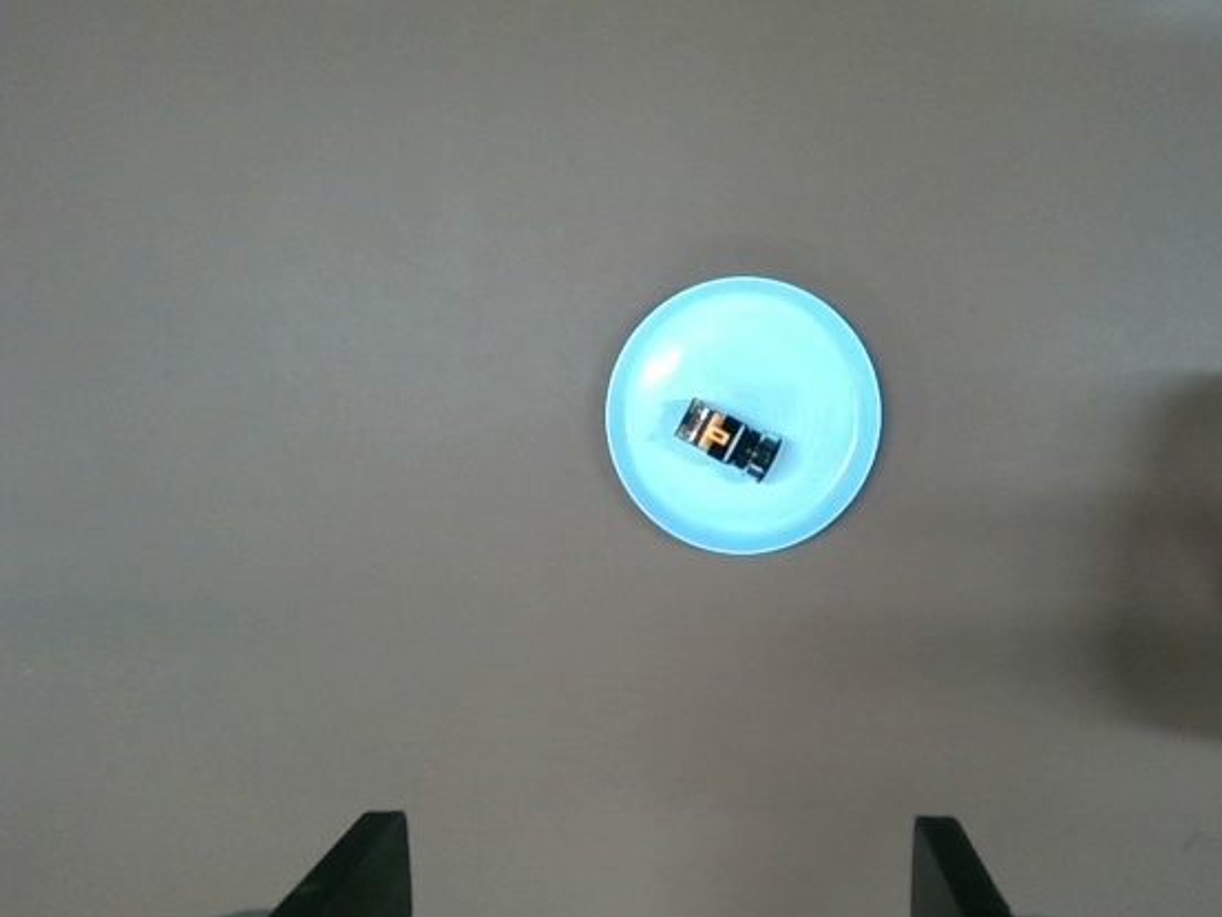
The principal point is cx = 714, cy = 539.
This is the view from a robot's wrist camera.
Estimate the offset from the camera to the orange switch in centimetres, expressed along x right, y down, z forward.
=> (1.1, -6.9, 56.2)
